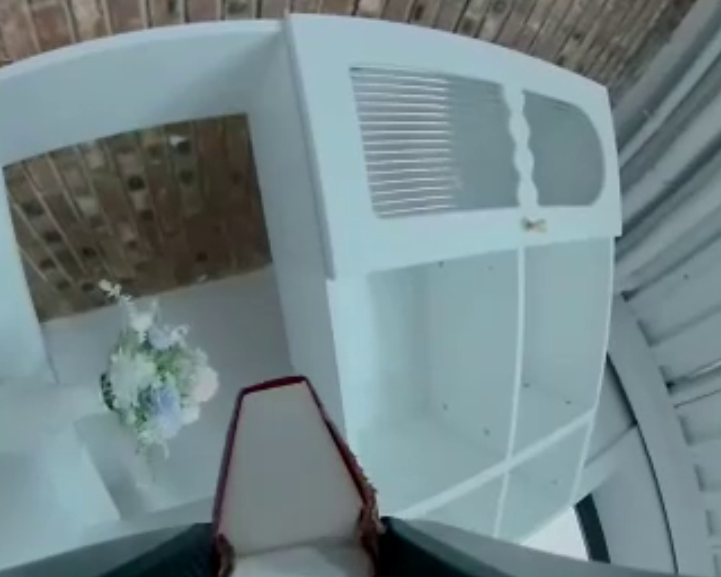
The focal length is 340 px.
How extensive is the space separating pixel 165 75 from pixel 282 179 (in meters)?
0.211

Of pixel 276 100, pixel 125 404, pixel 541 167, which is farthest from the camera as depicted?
pixel 541 167

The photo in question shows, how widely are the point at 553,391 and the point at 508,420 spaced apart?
33.5 cm

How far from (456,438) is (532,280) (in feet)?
1.467

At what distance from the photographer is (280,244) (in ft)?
1.850

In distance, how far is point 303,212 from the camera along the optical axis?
0.433 m

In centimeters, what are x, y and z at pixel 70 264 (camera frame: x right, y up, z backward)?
(-79.4, 10.3, -75.8)

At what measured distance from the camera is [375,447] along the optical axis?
690 mm

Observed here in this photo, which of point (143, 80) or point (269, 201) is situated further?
point (269, 201)

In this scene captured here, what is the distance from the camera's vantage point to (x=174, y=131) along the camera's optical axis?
2.133 feet

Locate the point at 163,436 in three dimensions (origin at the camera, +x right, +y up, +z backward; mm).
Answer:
(-267, -195, -382)

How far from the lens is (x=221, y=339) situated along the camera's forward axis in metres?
0.997

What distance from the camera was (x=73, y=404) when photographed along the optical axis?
34.7 cm

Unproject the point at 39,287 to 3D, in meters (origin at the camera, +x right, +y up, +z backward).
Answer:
(-0.925, 0.050, -0.744)

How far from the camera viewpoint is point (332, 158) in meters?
0.384

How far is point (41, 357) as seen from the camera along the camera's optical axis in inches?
16.64

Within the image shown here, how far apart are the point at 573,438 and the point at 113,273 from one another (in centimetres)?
137.4

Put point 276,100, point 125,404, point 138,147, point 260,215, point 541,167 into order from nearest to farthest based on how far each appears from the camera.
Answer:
point 125,404
point 276,100
point 541,167
point 138,147
point 260,215

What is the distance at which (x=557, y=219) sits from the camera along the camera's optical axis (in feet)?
1.863

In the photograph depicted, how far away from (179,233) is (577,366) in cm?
110.4

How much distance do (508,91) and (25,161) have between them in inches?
34.83

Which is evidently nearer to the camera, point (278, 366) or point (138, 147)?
point (138, 147)

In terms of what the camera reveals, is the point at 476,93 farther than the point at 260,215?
No
